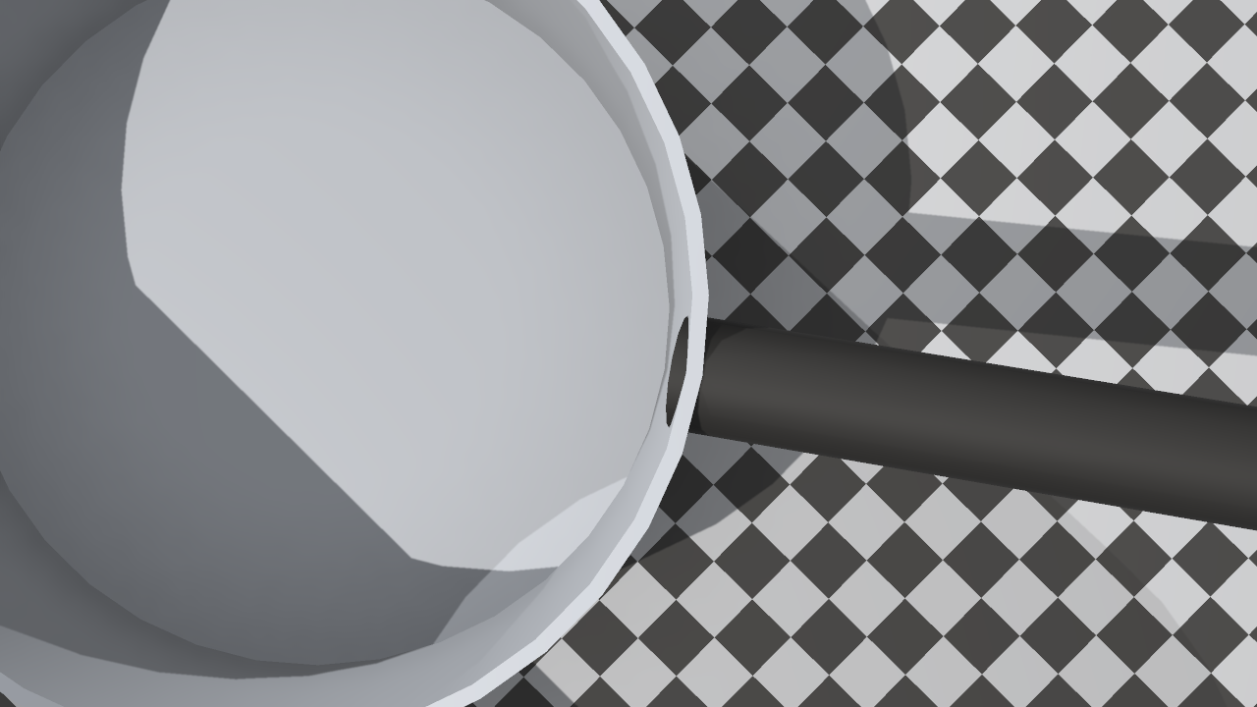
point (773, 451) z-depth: 20 in
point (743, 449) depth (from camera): 20 in
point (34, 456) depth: 20 in
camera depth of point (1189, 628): 20 in
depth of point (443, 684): 17 in
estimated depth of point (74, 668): 17 in
